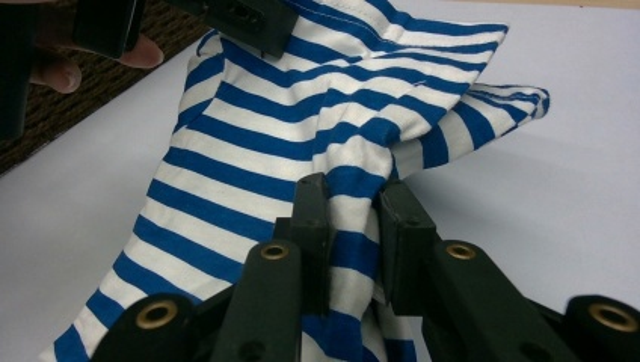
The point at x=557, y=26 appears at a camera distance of 29 cm.
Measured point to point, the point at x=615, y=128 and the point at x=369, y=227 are 22 cm apart.
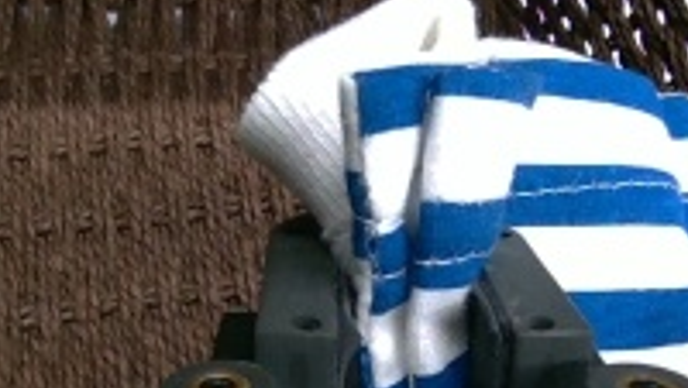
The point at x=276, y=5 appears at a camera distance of 26 cm.
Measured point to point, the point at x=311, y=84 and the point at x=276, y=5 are 18 cm apart.
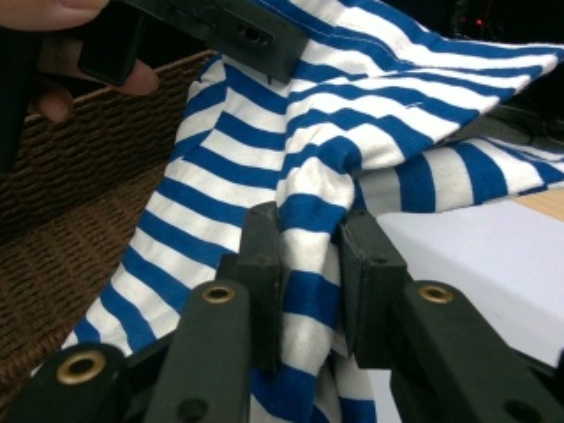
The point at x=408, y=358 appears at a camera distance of 7 cm.
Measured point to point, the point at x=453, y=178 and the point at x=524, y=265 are 30 cm apart.
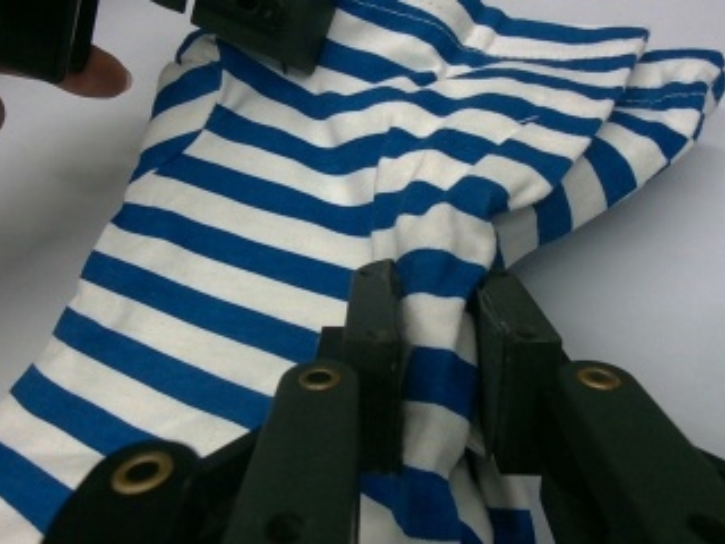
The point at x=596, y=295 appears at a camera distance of 12 cm.
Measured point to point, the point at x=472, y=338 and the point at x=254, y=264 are 5 cm apart.
